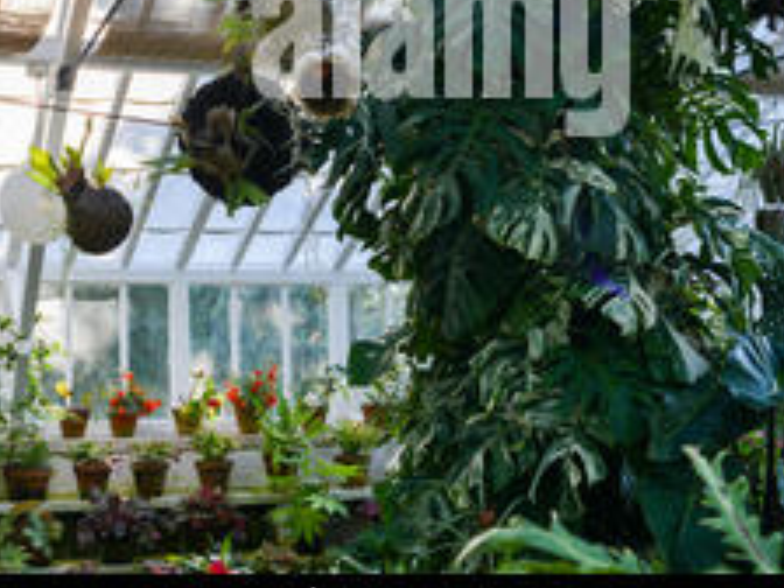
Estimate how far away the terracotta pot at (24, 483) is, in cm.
829.7
